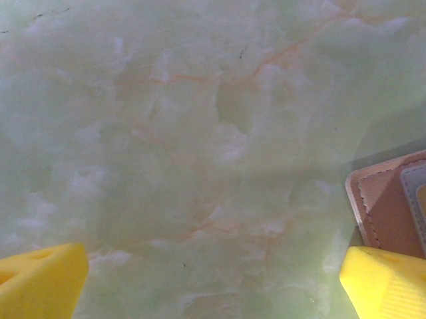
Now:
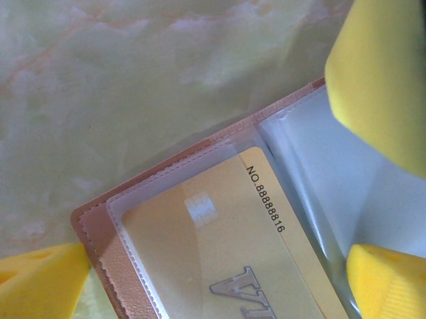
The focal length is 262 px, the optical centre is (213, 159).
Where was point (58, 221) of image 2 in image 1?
[297, 223]
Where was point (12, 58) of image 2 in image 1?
[260, 51]
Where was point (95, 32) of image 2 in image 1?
[347, 29]
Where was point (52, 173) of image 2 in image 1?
[294, 173]
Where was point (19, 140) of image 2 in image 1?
[263, 135]
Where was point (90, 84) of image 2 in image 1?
[338, 84]
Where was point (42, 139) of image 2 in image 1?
[286, 136]
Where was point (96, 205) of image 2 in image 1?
moved
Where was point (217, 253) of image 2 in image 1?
out of view
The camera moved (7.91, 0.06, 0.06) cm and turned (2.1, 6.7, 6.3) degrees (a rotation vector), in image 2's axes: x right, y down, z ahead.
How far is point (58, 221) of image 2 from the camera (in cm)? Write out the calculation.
In image 1: (297, 223)
Lens distortion: small
With the camera's turn undone = (297, 223) rotated by (-2.1, -6.7, -6.3) degrees = (272, 223)
Shift in x = 272 - 58 = 214 px
Pixels from centre = 272 - 213 = 59 px
Depth = (focal length * move right - pixels from centre * move ahead) / shift = (262 * 7.91 - 59 * 0.06) / 214 = (2072.42 - 3.54) / 214 = 2068.88 / 214 = 9.7 cm
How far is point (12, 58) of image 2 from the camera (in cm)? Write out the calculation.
In image 1: (260, 51)
Lens distortion: small
With the camera's turn undone = (260, 51) rotated by (-2.1, -6.7, -6.3) degrees = (217, 60)
Shift in x = 217 - 12 = 205 px
Pixels from centre = 217 - 213 = 4 px
Depth = (focal length * move right - pixels from centre * move ahead) / shift = (262 * 7.91 - 4 * 0.06) / 205 = (2072.42 - 0.24) / 205 = 2072.18 / 205 = 10.1 cm
